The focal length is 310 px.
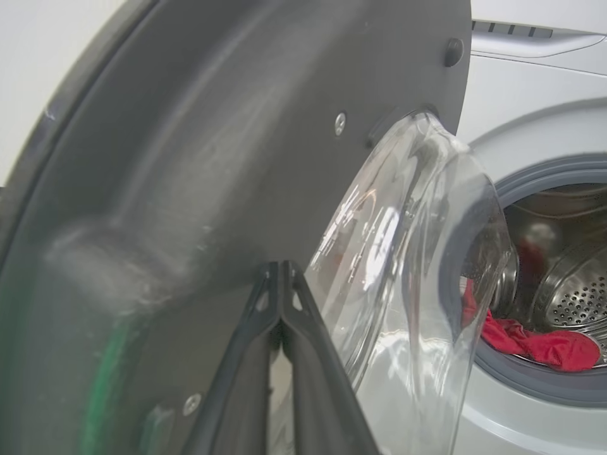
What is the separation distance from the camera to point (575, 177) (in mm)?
385

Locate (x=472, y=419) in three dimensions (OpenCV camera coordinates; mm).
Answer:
(264, 301, 477)

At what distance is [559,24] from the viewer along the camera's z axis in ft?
1.077

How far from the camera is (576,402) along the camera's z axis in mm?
413

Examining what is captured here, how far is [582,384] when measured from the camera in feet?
1.413

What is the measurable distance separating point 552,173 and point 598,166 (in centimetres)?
4.4

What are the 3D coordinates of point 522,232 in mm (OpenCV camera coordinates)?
(470, 12, 689)

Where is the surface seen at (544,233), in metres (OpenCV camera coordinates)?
(0.510, 0.013, 0.680)

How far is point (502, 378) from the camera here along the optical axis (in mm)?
462

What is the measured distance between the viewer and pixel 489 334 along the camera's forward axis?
484 mm

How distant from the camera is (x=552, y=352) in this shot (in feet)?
1.533

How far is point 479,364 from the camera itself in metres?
0.470

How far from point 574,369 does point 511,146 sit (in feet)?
1.128

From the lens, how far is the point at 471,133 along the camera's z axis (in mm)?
412
